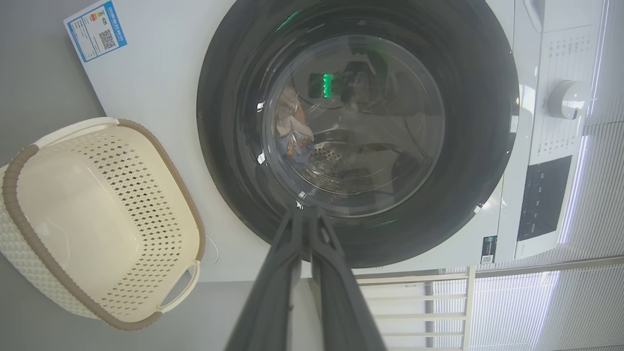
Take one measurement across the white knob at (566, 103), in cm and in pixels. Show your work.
Physical size ≈ 6.5 cm
Endpoints: (565, 119), (570, 80)
Apparent size = √((570 − 565)² + (119 − 80)²) = 39 px
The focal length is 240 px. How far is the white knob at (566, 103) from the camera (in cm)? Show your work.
Distance = focal length × physical size ÷ apparent size = 240 × 6.5 ÷ 39 = 40.0 cm
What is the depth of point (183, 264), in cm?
45.2
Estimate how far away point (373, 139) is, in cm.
45.5
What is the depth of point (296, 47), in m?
0.385
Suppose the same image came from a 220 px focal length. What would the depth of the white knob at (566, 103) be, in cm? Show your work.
Distance = focal length × physical size ÷ apparent size = 220 × 6.5 ÷ 39 = 36.7 cm
